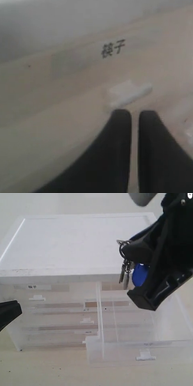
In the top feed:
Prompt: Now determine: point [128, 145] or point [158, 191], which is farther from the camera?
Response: Point [128, 145]

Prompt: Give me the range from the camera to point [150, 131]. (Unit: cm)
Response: 9.8 cm

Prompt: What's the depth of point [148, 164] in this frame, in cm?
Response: 8.5 cm

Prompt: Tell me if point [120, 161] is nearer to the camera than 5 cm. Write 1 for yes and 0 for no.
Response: 0

